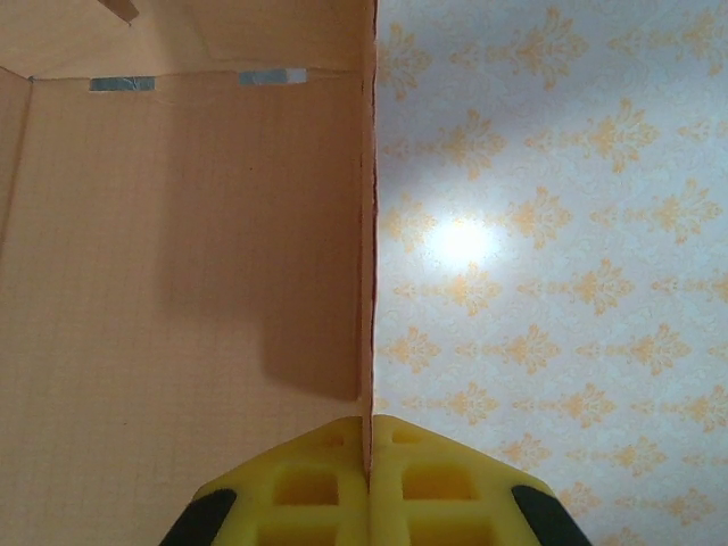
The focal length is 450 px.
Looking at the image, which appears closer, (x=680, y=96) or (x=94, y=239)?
(x=94, y=239)

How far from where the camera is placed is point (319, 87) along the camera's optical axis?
0.118 metres

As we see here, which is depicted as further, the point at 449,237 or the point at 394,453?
the point at 449,237

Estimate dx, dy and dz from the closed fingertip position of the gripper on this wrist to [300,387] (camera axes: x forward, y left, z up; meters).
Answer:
(0.008, 0.016, 0.008)

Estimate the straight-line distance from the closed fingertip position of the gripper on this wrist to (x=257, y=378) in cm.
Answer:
3.0

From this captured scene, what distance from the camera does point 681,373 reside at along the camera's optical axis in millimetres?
451

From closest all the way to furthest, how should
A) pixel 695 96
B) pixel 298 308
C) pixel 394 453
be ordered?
pixel 394 453 → pixel 298 308 → pixel 695 96

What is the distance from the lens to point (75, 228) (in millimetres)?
112

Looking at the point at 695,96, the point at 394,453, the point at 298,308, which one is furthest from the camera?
the point at 695,96

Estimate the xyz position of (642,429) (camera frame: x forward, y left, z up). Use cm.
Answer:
(48.4, -30.1, -17.6)

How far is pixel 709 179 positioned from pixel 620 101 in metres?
0.104

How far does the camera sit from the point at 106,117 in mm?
119

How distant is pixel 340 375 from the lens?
0.102m

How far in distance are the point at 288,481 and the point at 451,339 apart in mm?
417

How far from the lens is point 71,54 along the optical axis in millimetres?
116

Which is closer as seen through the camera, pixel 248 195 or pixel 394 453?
pixel 394 453

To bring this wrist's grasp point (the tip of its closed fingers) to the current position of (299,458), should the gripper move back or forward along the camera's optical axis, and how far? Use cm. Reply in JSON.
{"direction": "back", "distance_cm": 2.1}

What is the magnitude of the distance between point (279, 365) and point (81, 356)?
1.93 inches

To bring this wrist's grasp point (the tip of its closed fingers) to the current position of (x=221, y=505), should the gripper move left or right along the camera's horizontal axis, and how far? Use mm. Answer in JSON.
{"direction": "left", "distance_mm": 20}

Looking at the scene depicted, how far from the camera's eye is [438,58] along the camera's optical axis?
37.0 centimetres

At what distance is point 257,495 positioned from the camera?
0.205 ft

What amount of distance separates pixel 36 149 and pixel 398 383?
1.440 feet

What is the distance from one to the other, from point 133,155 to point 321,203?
0.172 ft

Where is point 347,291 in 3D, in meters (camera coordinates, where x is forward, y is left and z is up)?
(0.106, 0.005, -0.005)

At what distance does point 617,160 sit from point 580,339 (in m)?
0.180

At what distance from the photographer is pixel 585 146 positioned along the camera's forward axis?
38.0 centimetres

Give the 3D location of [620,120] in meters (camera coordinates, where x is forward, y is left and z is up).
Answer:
(0.369, -0.211, 0.125)
